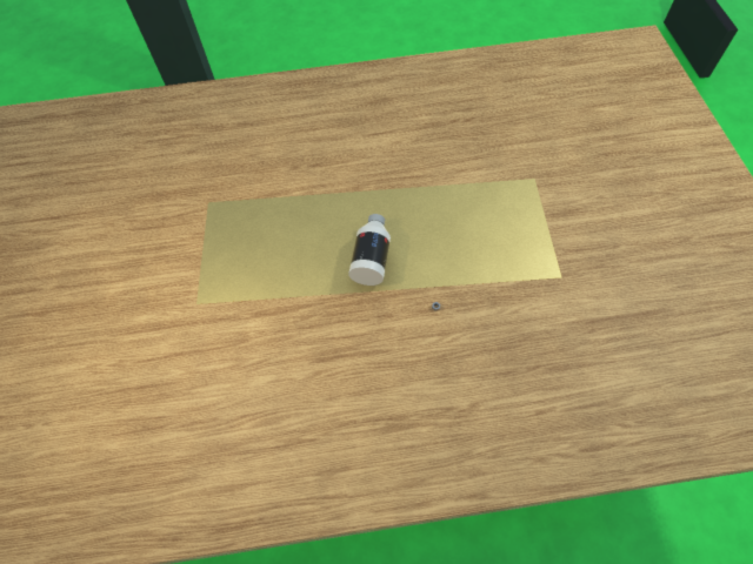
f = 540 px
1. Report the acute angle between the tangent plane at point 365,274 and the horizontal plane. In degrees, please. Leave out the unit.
89
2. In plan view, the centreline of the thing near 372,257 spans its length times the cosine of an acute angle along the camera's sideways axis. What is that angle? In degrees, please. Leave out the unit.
81
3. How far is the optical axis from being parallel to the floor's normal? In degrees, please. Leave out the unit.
30
